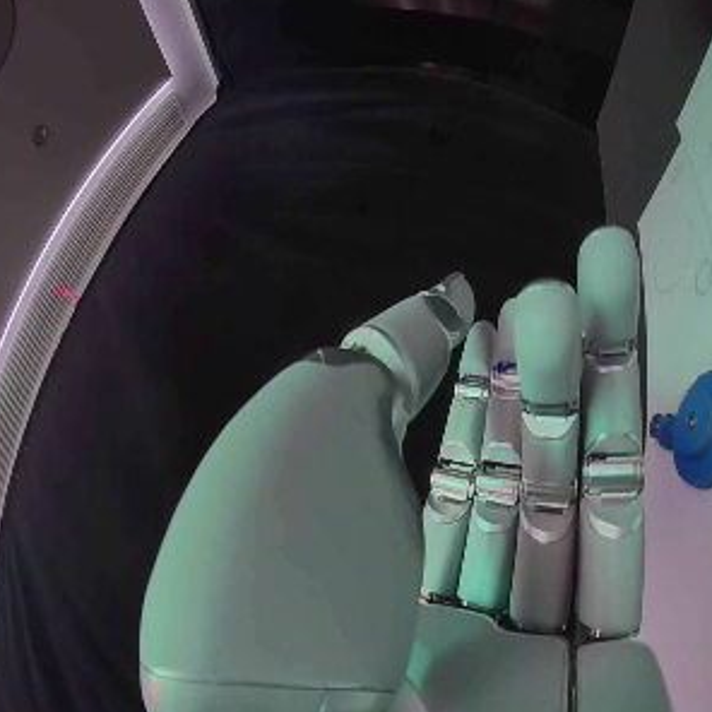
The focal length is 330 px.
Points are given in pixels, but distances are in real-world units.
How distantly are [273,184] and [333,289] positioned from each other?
15.15 inches

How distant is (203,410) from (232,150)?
74.4cm

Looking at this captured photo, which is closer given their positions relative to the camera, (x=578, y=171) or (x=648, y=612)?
(x=648, y=612)

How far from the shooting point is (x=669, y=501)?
0.15 m

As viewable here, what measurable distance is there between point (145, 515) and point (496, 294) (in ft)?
2.68

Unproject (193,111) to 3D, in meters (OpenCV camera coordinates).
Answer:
(-0.681, -0.821, 1.163)

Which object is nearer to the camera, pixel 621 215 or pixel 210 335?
pixel 621 215

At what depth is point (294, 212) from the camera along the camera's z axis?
31.61 inches

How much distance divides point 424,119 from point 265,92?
0.68 metres

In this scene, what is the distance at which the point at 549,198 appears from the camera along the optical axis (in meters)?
0.65

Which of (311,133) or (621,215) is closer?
(621,215)

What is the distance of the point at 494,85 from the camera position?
80.2 centimetres

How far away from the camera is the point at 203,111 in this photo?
1.20 m

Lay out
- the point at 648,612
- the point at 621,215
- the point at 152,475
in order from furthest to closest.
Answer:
1. the point at 152,475
2. the point at 621,215
3. the point at 648,612

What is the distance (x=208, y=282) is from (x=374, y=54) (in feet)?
2.66

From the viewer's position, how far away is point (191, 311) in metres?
0.76

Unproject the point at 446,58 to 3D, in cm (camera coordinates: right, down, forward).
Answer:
(26.4, -78.6, 89.4)

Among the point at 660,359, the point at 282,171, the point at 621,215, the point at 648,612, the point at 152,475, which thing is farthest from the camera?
the point at 282,171

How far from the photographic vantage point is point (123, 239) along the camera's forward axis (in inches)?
38.03

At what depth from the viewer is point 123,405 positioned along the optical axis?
2.313 ft

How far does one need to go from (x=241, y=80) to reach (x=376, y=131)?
817mm

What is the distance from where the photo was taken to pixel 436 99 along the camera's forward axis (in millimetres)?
861

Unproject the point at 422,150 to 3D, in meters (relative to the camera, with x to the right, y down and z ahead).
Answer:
(0.161, -0.435, 0.794)
